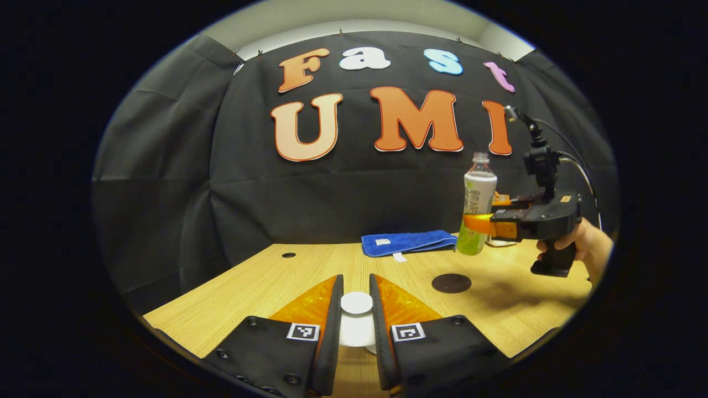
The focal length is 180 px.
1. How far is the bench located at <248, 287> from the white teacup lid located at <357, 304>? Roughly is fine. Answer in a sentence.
I get 41 cm.
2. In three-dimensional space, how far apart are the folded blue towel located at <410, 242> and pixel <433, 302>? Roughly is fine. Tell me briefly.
34 cm
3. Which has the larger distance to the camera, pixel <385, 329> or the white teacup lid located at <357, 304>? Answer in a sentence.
The farther one is the white teacup lid located at <357, 304>.
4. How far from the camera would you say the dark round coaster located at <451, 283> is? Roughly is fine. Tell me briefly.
34 cm.
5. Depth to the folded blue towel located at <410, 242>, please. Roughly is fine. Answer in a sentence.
It's about 61 cm away.
